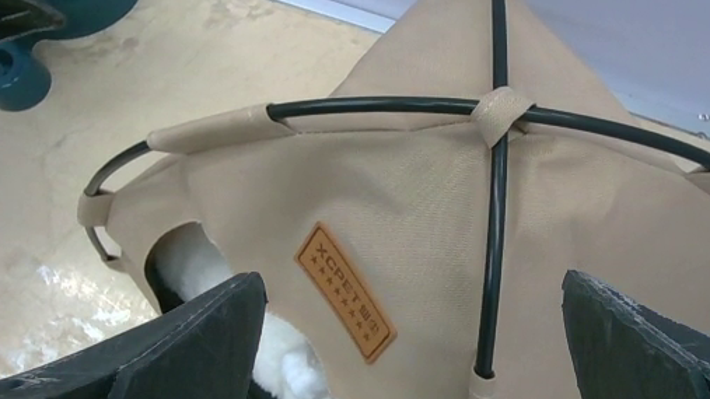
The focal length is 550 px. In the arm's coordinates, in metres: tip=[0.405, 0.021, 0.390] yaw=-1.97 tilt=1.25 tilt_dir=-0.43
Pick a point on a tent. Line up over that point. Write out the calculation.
Tent: at (420, 198)
Spot straight below the gripper: (396, 339)
Gap right in the image ≈ 0.008 m
Gap up in the image ≈ 0.052 m
Image right, in the arm's axes = (cos(yaw), sin(yaw)) = (cos(-1.97), sin(-1.97)) = (-0.389, -0.921)
Image up, in the arm's axes = (-sin(yaw), cos(yaw)) = (0.921, -0.389)
Move = gap right · image right + gap up · image up = 0.008 · (-0.389, -0.921) + 0.052 · (0.921, -0.389) = (0.045, -0.028) m
Target = tip + move = (0.405, 0.021) + (0.045, -0.028) = (0.450, -0.007) m
Distance to move = √(0.045² + (-0.028)²) = 0.053 m
Lined up already (within 0.02 m)? 0.053 ≥ 0.02, so no
